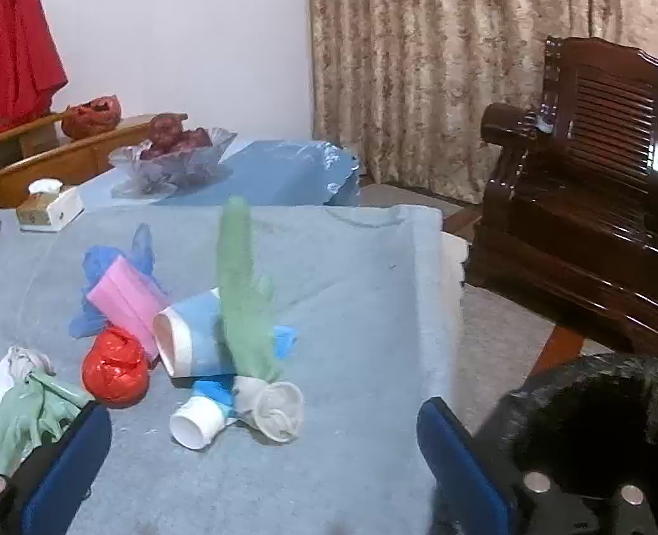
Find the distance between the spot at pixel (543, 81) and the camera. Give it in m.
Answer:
1.368 m, roughly.
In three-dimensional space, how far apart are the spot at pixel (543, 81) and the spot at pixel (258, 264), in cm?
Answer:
161.9 cm
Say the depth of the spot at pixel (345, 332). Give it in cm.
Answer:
Estimated at 32.1 cm.
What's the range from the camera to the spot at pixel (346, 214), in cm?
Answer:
About 50.1 cm from the camera.
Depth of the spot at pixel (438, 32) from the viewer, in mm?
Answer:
Depth: 1796 mm.
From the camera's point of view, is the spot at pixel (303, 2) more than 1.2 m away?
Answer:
Yes
